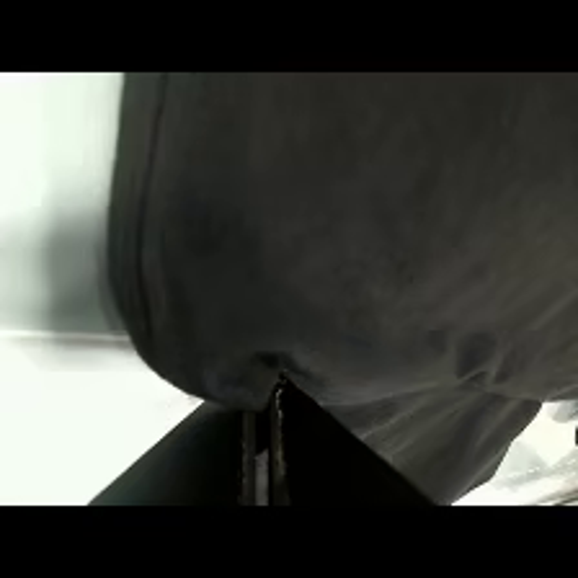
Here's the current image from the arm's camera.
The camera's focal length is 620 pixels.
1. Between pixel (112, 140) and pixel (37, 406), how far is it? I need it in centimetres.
7.4 cm
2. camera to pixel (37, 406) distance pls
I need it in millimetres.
154 mm
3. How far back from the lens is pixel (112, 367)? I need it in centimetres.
15.6 cm
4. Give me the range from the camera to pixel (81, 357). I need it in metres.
0.148 m
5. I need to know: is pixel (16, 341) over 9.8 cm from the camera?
yes
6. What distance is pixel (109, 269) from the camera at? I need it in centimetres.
13.4 cm
